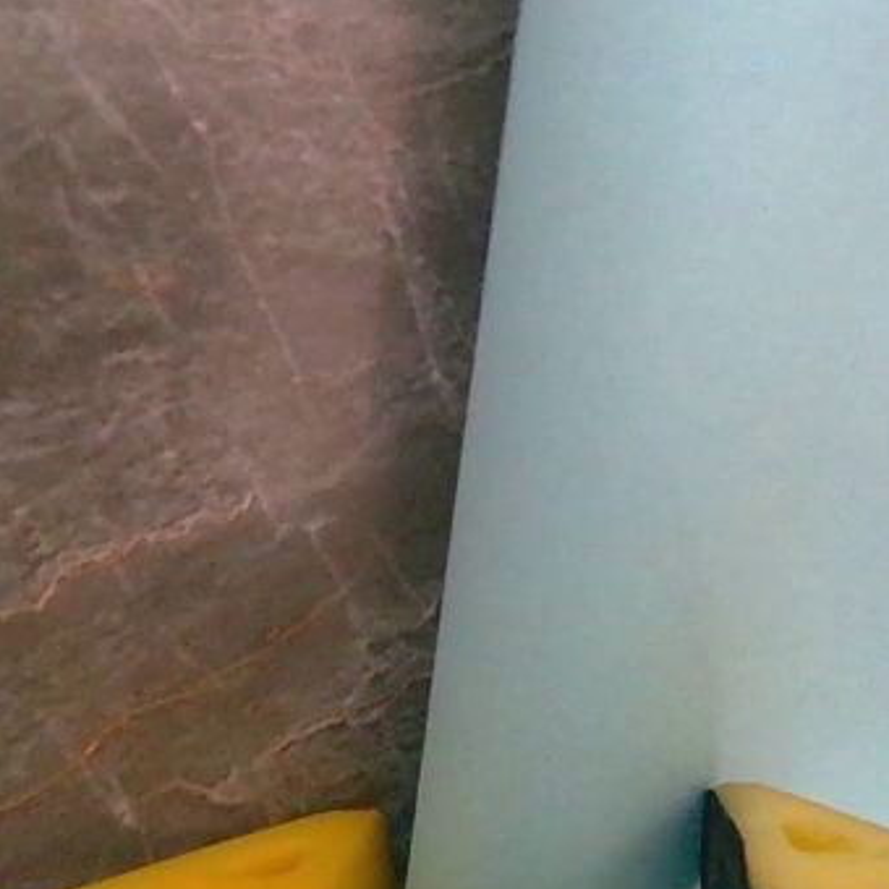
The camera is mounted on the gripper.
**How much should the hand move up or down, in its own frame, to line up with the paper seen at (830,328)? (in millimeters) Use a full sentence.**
The gripper's vertical error to the paper seen at (830,328), expressed in its own frame, is 39 mm up.

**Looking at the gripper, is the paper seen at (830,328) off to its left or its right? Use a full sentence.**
From the hand's current position, the paper seen at (830,328) is to the right.

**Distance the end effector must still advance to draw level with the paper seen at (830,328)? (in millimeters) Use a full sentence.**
Projected onto the approach axis, the distance from the fingertips to the paper seen at (830,328) comes to 29 mm.

